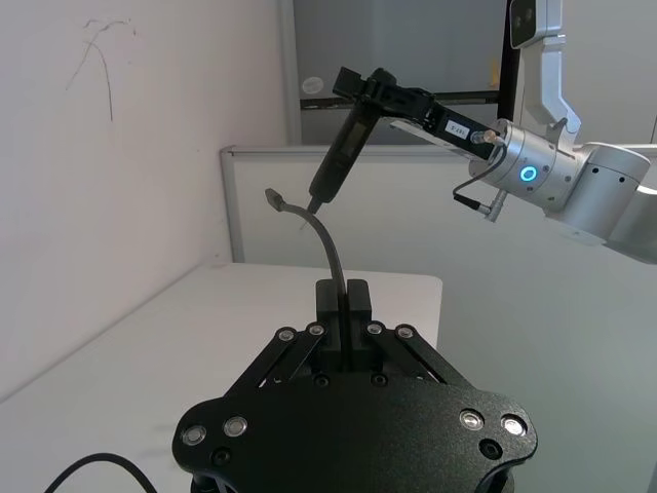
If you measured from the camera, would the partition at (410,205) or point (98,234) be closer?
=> Looks like point (98,234).
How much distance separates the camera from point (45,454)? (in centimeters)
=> Point (45,454) sits about 44.9 centimeters away.
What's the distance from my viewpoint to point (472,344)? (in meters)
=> 1.016 meters from the camera.
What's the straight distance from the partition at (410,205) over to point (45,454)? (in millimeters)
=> I'd say 799 millimeters.
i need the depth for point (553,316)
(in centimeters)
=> Point (553,316) sits about 93.5 centimeters away.
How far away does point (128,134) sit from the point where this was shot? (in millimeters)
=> 731 millimeters.
